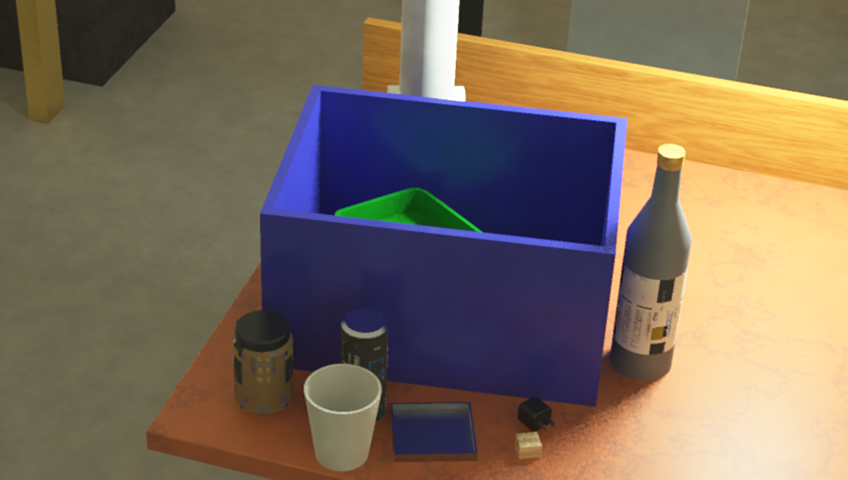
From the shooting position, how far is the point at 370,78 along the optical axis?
2.467 metres

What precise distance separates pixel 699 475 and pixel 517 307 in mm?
277

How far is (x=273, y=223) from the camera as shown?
1838 millimetres

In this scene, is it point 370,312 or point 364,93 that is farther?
point 364,93

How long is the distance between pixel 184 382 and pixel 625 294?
53.0 cm

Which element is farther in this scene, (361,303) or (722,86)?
(722,86)

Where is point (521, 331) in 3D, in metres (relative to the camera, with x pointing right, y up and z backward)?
(0.112, -0.105, -1.873)

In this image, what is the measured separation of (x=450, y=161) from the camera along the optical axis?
2.098 metres

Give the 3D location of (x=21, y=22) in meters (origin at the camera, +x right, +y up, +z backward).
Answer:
(-0.921, 0.498, -3.732)

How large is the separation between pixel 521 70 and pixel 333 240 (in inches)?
25.43

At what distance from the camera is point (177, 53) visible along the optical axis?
13.738 feet

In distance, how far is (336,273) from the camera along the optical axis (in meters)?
1.865

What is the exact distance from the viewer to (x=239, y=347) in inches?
72.41

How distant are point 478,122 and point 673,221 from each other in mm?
324

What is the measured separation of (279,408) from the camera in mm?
1880

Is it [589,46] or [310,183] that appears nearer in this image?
[310,183]

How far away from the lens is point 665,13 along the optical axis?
351.4cm
